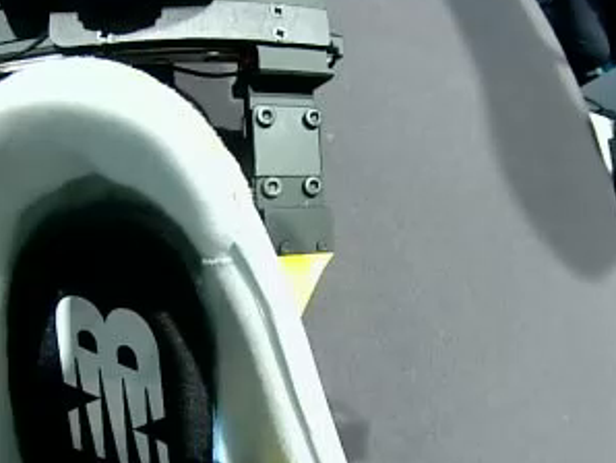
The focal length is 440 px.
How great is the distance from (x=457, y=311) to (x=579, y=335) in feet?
0.358

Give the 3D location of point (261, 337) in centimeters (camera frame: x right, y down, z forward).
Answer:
(-0.8, 1.9, 7.8)

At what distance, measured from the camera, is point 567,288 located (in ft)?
0.785

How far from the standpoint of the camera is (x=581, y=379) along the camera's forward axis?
230mm

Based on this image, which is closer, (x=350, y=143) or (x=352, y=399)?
(x=352, y=399)

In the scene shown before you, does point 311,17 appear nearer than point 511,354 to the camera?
Yes

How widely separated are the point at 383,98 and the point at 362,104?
0.014 meters

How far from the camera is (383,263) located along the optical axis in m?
0.195

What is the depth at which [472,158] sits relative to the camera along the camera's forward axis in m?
0.233

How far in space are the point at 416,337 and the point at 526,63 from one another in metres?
0.232

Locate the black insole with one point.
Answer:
(106, 389)

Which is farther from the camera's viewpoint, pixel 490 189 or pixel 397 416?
pixel 490 189

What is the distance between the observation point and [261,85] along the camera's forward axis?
12.2 centimetres

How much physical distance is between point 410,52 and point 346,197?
0.359 ft

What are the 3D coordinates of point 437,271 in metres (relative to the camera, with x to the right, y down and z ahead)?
(0.062, 0.018, 0.204)

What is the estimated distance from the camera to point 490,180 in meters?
0.234

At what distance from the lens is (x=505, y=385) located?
0.205 m

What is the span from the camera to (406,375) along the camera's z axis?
185 mm
